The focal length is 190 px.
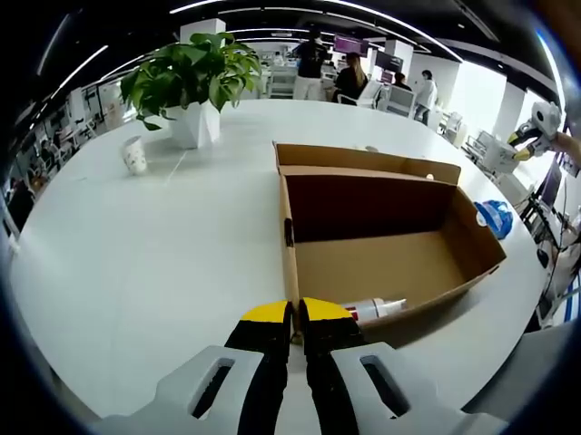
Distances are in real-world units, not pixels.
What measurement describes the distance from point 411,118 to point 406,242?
317.9 centimetres

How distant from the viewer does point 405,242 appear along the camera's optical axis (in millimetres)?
250

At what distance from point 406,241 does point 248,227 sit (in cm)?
23.2

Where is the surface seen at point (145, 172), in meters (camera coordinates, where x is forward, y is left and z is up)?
(0.357, 0.378, 0.109)

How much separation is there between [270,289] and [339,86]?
9.355 feet

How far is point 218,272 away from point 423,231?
30.8cm

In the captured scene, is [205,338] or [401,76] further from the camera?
[401,76]

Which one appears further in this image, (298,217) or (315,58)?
(315,58)

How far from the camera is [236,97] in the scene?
1.177 ft

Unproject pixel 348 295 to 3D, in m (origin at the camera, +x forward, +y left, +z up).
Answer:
(0.195, -0.057, -0.089)

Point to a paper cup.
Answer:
(134, 155)

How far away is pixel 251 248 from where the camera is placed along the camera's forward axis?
0.239 meters

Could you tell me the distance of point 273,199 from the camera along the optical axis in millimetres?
308

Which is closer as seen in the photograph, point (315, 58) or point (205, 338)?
point (205, 338)

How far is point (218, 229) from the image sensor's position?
25.7 cm

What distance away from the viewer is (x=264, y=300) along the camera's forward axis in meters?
0.192

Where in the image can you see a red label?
(355,314)

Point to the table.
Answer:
(136,272)

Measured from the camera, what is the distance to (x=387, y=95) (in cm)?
233.2

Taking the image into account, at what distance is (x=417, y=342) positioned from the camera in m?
0.154

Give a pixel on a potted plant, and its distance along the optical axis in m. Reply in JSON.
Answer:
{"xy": [195, 86], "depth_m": 0.294}

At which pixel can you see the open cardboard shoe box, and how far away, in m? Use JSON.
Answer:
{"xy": [381, 263], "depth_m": 0.231}
